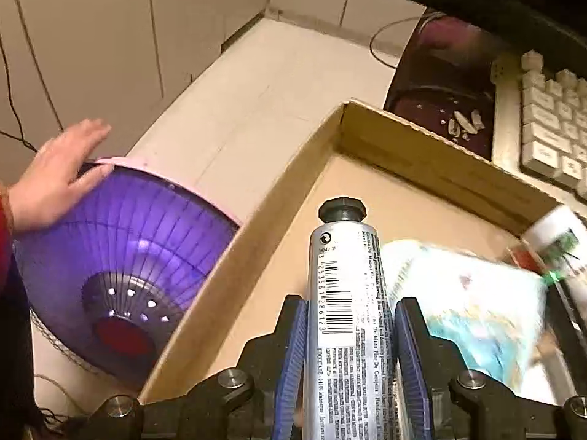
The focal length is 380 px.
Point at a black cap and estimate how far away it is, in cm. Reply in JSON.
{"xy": [341, 208], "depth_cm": 13.6}
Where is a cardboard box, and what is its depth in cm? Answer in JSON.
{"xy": [423, 188], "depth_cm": 22.3}
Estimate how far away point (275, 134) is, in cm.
117.6
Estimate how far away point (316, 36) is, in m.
1.509
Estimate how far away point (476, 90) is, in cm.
29.6
